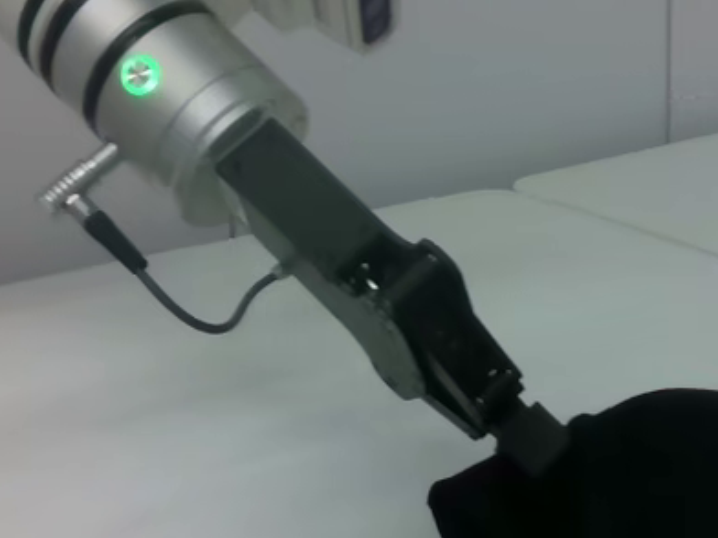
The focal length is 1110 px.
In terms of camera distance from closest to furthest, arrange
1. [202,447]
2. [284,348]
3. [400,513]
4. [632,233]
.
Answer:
[400,513]
[202,447]
[284,348]
[632,233]

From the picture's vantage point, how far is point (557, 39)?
92.9 centimetres

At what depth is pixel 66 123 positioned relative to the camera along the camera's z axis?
813 mm

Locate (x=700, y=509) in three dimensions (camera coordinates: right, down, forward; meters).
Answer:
(0.118, 0.083, 0.373)

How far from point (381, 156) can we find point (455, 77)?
0.087m

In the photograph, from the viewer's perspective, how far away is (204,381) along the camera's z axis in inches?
22.27

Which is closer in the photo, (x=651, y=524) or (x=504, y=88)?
(x=651, y=524)

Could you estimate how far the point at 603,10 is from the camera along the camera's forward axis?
936mm

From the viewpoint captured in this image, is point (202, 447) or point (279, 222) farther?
point (202, 447)

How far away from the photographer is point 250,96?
0.355 meters

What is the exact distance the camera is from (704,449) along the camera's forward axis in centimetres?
40.6

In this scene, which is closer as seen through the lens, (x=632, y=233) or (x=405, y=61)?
(x=632, y=233)

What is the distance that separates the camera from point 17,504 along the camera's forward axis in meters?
0.463

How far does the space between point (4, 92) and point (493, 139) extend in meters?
0.381

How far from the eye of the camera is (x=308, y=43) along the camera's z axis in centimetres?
85.7

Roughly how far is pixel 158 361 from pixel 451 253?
221 millimetres

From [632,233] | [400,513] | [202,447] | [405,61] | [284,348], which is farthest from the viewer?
[405,61]

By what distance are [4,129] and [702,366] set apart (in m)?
0.517

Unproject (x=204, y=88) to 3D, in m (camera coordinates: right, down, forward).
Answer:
(-0.047, -0.055, 0.352)

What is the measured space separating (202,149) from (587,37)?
65.5 cm

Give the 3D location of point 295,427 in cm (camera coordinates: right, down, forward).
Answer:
(-2.9, 7.1, 50.0)

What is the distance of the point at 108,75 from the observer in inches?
14.15

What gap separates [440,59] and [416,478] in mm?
524
